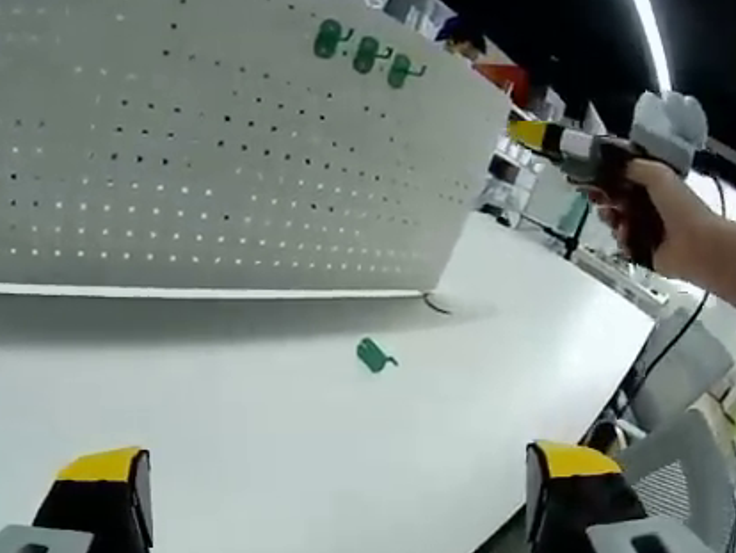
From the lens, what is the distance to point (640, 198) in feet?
0.835

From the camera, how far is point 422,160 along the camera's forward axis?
496 mm

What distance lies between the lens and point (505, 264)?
113.5 cm

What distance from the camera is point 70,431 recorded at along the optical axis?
19.1cm

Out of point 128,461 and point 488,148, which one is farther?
point 488,148

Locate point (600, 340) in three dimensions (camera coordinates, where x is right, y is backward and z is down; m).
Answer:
(0.597, -0.824, 0.162)

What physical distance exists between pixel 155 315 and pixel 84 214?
0.130 m

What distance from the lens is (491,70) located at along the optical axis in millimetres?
3731

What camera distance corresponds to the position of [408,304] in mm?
601

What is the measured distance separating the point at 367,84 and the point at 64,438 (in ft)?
1.466

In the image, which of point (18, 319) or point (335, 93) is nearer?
point (18, 319)

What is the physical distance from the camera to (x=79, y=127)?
242 millimetres

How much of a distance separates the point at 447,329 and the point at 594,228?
15.786 feet

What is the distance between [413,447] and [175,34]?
43.5 cm

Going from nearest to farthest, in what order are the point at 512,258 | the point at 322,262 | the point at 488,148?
1. the point at 322,262
2. the point at 488,148
3. the point at 512,258

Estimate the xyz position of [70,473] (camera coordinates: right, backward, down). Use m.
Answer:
(-0.077, -0.066, 0.053)

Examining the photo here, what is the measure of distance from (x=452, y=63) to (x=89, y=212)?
0.467 meters

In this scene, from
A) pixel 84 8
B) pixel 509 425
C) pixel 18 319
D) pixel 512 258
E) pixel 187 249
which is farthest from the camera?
pixel 512 258

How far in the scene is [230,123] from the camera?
32.9 cm

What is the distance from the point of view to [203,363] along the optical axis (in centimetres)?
31.9

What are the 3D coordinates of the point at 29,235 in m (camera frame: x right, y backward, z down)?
(-0.325, -0.253, -0.040)

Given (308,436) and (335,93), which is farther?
(335,93)

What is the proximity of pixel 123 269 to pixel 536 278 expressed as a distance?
1134 mm
